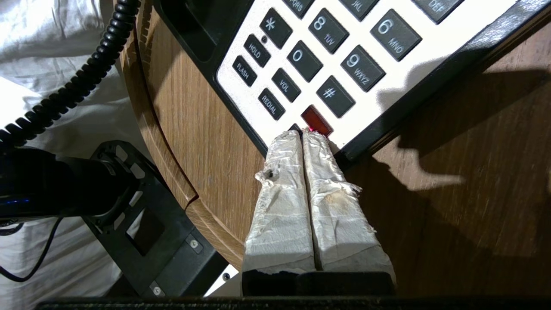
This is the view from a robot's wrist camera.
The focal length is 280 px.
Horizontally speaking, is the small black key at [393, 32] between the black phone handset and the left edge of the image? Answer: No
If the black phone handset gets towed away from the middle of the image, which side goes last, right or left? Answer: Right
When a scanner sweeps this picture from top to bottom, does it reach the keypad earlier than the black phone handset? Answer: Yes
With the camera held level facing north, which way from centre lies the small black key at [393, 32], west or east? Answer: East
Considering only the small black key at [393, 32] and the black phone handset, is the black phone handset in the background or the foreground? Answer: The background
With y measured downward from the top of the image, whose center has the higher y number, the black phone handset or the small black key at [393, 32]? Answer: The black phone handset
